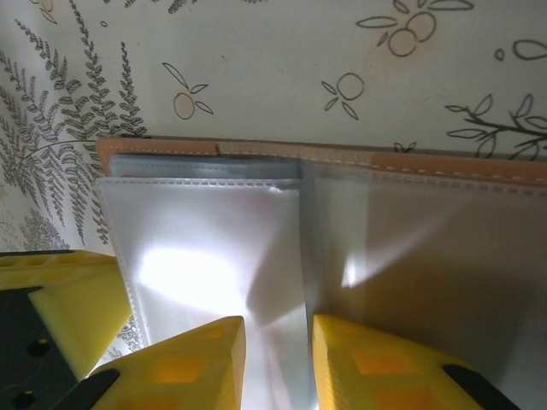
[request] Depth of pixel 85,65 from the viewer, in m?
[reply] Its depth is about 0.119 m.
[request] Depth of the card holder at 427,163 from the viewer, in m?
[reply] Its depth is about 0.066 m.
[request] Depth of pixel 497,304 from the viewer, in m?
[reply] Its depth is about 0.067 m.
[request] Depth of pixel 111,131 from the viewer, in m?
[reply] Its depth is about 0.125 m.
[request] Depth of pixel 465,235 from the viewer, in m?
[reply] Its depth is about 0.066 m.
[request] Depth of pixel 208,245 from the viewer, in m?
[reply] Its depth is about 0.101 m.
